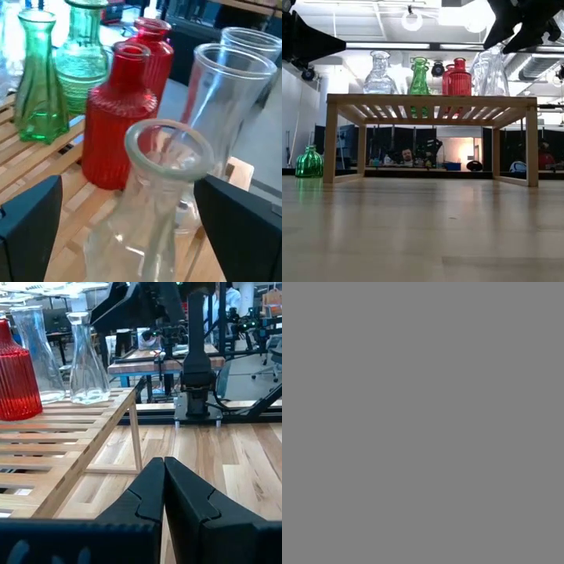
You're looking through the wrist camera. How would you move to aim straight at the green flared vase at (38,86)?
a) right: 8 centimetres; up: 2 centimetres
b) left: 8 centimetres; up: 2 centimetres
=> b) left: 8 centimetres; up: 2 centimetres
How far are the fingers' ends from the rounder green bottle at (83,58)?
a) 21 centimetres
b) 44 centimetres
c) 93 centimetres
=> a) 21 centimetres
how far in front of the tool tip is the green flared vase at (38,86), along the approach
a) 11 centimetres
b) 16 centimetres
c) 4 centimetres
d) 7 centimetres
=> b) 16 centimetres
